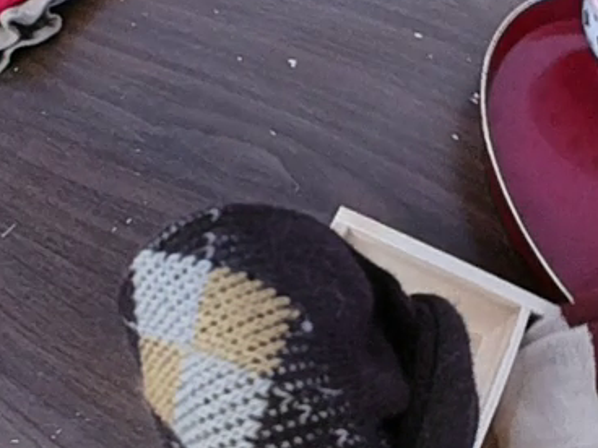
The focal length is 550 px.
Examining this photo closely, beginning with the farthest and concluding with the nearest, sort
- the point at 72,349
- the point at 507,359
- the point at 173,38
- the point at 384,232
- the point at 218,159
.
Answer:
1. the point at 173,38
2. the point at 218,159
3. the point at 72,349
4. the point at 384,232
5. the point at 507,359

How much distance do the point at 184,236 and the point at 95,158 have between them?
23.2 cm

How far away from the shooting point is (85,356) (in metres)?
0.244

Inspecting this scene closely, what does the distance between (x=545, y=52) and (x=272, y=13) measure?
0.184m

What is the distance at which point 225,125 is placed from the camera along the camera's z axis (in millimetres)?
304

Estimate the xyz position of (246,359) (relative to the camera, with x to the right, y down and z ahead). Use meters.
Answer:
(-0.007, 0.018, 0.073)

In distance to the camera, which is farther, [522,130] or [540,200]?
[522,130]

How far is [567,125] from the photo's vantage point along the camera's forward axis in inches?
12.25

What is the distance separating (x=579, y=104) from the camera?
320 millimetres

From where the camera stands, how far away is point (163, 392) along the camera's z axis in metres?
0.078

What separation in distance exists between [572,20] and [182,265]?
1.203 feet

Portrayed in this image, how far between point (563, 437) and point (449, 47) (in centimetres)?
24.9

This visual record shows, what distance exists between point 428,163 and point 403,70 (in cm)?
6.8

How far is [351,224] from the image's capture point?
0.223 metres

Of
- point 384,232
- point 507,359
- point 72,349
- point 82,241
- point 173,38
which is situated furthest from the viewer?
point 173,38

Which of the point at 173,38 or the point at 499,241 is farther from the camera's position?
the point at 173,38

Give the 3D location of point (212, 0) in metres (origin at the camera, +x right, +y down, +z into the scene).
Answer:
(-0.059, -0.152, 0.351)

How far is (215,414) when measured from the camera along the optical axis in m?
0.072

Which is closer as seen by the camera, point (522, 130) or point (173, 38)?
point (522, 130)

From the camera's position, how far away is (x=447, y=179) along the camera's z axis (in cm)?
29.2

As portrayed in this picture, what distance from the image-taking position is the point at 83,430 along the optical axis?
0.229 meters

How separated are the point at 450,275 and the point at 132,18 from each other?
267 millimetres

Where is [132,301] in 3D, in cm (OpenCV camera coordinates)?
(-2.7, 1.2, 8.6)
